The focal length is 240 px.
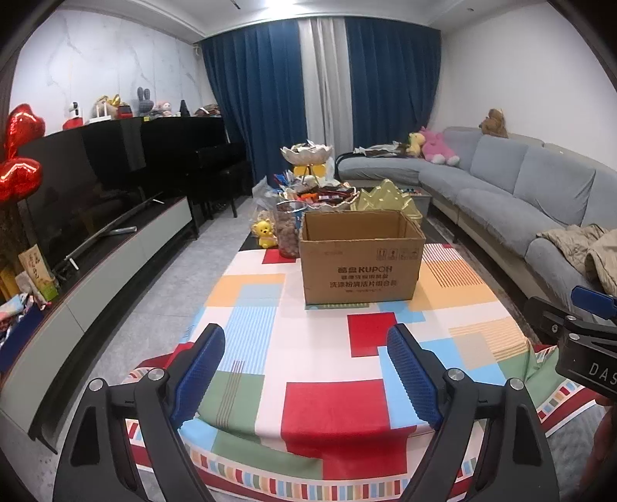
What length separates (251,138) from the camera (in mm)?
2568

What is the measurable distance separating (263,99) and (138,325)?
264.0 centimetres

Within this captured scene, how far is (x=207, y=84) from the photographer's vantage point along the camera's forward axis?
7.393ft

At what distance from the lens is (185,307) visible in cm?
113.3

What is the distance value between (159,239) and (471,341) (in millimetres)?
1677

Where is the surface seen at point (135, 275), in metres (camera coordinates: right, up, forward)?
(-1.009, -0.077, 1.142)

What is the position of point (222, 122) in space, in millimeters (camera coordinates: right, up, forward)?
(-1062, 1770, 2506)

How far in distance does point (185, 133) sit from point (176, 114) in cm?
23.1

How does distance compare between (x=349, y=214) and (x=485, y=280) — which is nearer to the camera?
(x=349, y=214)

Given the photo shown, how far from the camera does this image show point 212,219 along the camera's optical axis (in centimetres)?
228.7

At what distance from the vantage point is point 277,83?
7.200 ft

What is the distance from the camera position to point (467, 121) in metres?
1.935

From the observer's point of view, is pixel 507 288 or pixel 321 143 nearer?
pixel 507 288

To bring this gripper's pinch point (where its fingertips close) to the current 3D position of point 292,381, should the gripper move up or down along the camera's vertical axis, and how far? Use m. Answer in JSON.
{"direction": "down", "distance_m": 0.152}

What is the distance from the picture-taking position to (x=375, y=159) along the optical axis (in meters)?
2.052

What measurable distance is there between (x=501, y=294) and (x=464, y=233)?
24.44 inches

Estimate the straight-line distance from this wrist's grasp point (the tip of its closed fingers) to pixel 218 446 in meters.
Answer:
0.241

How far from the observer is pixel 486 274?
111.9 centimetres

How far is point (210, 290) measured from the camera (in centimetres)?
125.2

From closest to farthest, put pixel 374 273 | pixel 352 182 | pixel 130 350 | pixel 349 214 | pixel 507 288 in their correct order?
pixel 374 273 < pixel 349 214 < pixel 130 350 < pixel 507 288 < pixel 352 182

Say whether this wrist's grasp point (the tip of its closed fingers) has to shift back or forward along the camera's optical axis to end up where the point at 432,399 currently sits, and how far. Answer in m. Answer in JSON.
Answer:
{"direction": "back", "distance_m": 0.066}

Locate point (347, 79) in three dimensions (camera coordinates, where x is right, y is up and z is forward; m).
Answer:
(0.501, 2.191, 2.190)

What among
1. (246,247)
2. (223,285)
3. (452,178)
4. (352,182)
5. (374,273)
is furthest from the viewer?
(352,182)

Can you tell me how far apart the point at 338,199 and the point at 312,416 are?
62.9 cm

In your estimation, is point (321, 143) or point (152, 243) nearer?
point (152, 243)

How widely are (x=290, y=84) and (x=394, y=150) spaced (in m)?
1.435

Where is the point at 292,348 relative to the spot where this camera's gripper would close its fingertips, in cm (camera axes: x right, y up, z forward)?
(-2.4, -11.6, 27.0)
